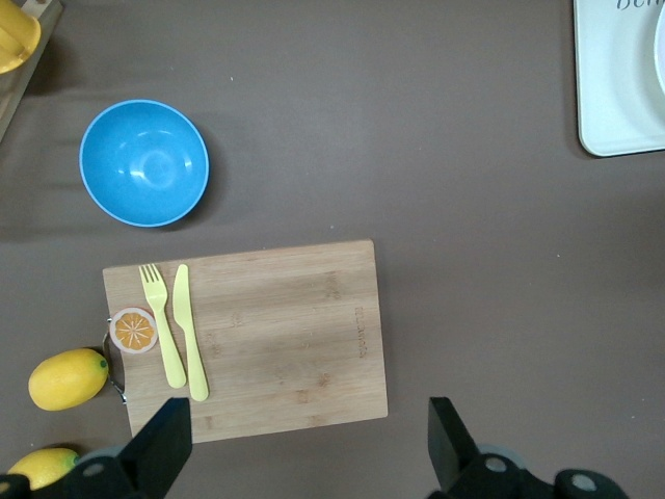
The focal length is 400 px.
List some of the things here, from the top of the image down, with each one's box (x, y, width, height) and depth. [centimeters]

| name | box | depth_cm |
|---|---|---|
| white tray | [574, 0, 91, 156] | 51.6 |
| blue bowl | [79, 100, 130, 127] | 46.6 |
| wooden cutting board | [103, 240, 285, 203] | 50.7 |
| yellow knife | [172, 264, 37, 137] | 49.0 |
| yellow fork | [139, 264, 47, 124] | 48.1 |
| orange slice | [109, 308, 49, 45] | 48.5 |
| yellow lemon | [28, 348, 80, 63] | 44.9 |

